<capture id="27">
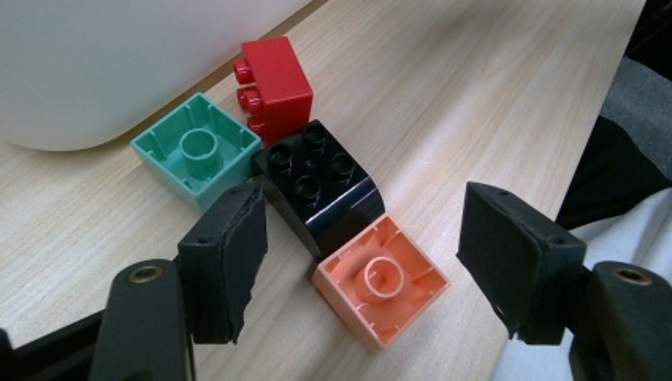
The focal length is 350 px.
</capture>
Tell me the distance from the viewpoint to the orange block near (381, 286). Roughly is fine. approximately 11 cm
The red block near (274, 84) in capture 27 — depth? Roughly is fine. approximately 13 cm
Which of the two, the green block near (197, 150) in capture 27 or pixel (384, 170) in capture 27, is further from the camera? pixel (384, 170) in capture 27
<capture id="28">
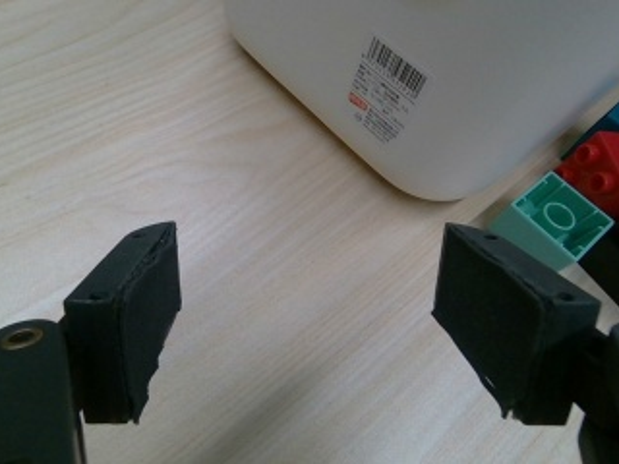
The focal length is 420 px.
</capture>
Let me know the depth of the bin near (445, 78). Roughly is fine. approximately 14 cm
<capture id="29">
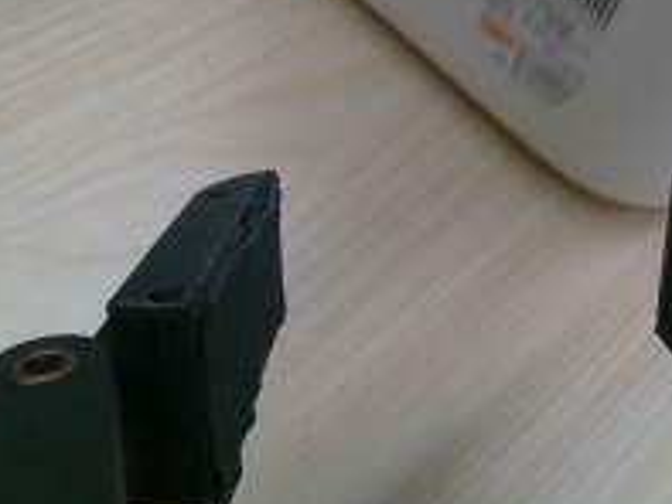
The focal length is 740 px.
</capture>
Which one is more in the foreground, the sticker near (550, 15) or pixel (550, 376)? the sticker near (550, 15)
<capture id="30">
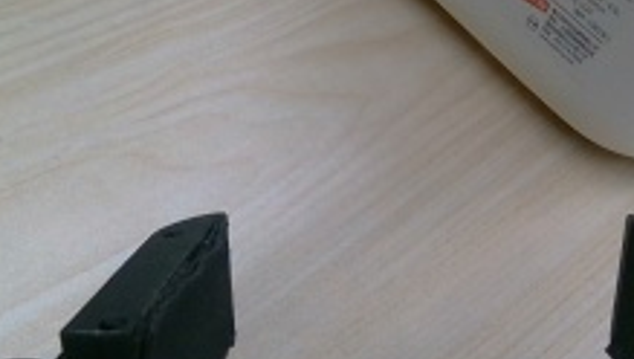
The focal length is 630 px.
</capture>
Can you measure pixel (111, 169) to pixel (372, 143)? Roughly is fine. approximately 7 cm
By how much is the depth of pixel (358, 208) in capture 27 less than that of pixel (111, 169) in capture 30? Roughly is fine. 4 cm
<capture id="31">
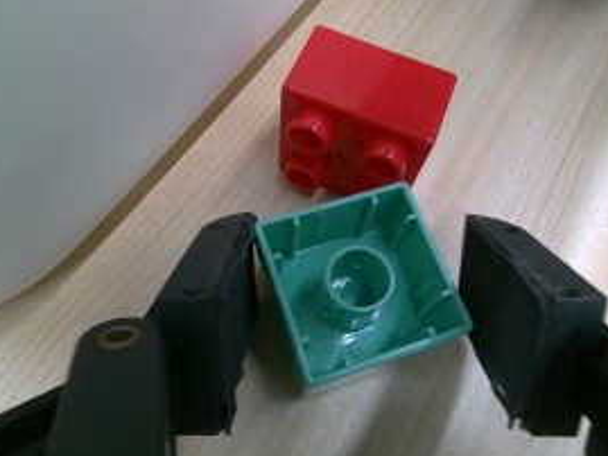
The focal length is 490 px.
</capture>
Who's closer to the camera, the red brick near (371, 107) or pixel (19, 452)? pixel (19, 452)
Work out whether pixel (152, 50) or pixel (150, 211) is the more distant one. pixel (150, 211)
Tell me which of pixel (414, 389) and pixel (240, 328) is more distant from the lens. pixel (414, 389)
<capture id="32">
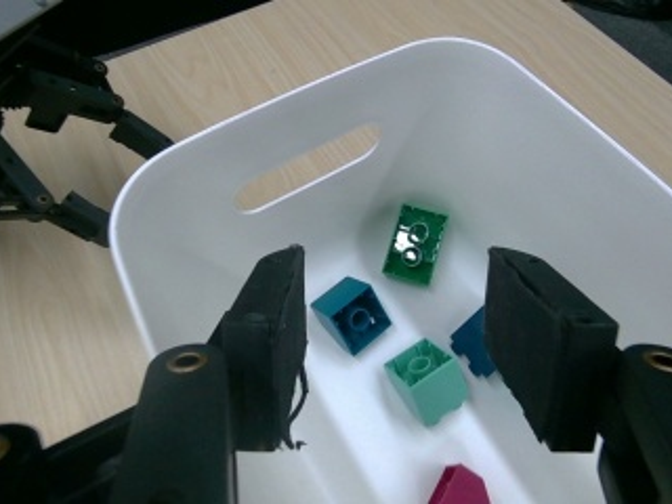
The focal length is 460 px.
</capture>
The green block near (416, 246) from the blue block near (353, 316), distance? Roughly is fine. approximately 6 cm
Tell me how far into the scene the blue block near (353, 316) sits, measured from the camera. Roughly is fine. approximately 27 cm
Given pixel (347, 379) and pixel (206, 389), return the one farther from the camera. pixel (347, 379)
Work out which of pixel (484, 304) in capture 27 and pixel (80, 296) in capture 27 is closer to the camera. pixel (80, 296) in capture 27
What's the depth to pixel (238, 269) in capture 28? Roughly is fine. approximately 16 cm
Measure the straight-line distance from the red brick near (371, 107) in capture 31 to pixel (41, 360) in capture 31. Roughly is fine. approximately 8 cm
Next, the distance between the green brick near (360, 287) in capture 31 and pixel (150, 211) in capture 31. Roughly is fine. approximately 5 cm
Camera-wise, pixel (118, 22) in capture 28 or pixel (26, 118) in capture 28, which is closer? pixel (26, 118) in capture 28
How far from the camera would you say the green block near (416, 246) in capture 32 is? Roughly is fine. approximately 29 cm
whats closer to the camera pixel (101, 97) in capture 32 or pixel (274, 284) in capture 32 pixel (274, 284) in capture 32
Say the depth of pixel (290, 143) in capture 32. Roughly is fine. approximately 21 cm
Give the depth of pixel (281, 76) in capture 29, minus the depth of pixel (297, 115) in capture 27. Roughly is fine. 5 cm
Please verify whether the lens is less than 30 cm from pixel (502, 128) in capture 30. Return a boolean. true
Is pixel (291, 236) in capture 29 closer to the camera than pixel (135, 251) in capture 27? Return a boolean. false
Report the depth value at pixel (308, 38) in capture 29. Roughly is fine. approximately 19 cm
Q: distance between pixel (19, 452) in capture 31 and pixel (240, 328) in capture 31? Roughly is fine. approximately 3 cm
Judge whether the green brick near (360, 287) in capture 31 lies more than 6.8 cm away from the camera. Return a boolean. true
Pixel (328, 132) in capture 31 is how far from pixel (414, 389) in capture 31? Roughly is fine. approximately 6 cm
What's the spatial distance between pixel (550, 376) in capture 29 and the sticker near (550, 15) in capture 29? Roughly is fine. approximately 7 cm
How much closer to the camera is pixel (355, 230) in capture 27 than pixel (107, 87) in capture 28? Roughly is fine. 7 cm
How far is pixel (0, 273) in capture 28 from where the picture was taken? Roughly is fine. approximately 14 cm
